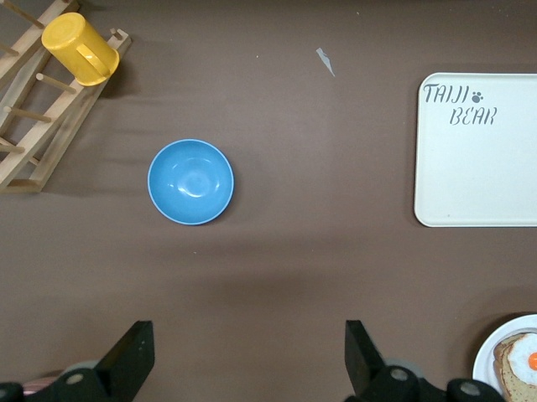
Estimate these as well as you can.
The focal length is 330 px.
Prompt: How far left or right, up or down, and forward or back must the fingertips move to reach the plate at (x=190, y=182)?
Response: left by 12.5 centimetres, up by 6.6 centimetres, forward by 38.8 centimetres

